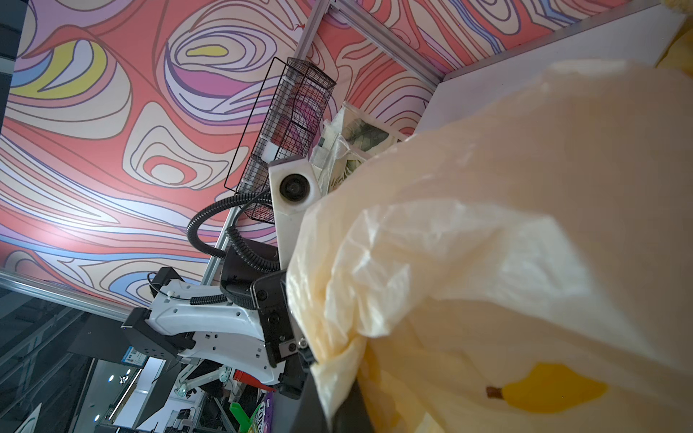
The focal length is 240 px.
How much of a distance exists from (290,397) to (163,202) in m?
0.598

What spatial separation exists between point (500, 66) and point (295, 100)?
0.475 meters

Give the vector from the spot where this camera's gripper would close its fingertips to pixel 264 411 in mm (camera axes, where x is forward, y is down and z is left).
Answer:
(726, 572, 231)

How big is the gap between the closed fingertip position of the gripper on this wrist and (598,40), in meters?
0.508

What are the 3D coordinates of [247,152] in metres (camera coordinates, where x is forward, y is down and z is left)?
(0.706, -0.172, 0.248)

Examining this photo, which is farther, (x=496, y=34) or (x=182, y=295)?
(x=496, y=34)

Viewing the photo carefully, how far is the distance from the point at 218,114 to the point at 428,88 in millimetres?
623

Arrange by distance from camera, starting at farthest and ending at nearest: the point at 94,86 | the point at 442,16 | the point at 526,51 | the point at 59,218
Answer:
the point at 59,218 > the point at 94,86 > the point at 442,16 > the point at 526,51

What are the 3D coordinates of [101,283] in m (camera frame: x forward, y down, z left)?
(0.733, 0.194, 0.702)

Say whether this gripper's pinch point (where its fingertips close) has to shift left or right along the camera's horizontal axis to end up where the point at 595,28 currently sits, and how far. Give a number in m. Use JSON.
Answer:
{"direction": "right", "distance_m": 0.368}

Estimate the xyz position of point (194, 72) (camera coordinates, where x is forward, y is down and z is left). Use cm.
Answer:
(63.5, -35.2, 36.3)

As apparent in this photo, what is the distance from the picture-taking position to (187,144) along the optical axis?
676 millimetres

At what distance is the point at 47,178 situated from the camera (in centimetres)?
63.9

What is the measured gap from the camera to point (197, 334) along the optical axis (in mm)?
407

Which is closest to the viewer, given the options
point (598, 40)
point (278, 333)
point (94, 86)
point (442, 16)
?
point (278, 333)

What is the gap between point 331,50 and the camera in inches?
26.71

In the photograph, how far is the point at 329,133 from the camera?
48.1 cm

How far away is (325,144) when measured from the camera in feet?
1.630

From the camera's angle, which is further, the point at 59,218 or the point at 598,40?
the point at 59,218

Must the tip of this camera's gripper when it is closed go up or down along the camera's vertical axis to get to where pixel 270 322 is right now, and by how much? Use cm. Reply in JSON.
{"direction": "down", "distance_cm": 2.8}

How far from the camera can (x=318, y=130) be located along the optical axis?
0.697 meters

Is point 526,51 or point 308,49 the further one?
point 308,49

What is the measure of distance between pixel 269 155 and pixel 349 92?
1.041 feet

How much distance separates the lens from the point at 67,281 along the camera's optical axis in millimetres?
715

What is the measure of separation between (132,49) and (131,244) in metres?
0.493

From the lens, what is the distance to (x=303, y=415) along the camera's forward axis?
6.0cm

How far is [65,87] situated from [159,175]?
0.273 metres
